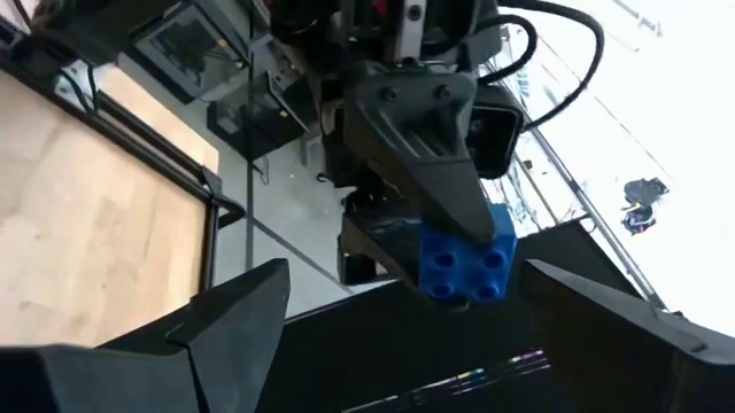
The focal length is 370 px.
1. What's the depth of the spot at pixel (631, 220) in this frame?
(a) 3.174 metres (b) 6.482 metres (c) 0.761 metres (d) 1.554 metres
a
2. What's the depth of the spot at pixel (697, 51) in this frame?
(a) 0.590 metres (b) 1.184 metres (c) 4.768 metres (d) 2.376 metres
d
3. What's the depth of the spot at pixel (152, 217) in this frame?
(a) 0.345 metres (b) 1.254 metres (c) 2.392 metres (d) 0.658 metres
d
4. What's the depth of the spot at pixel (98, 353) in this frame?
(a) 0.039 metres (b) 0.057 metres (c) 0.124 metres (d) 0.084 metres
a
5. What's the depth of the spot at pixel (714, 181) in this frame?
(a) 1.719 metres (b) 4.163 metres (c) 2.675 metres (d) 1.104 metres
c
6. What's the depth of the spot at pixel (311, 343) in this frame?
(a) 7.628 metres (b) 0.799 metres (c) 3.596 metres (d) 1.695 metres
d
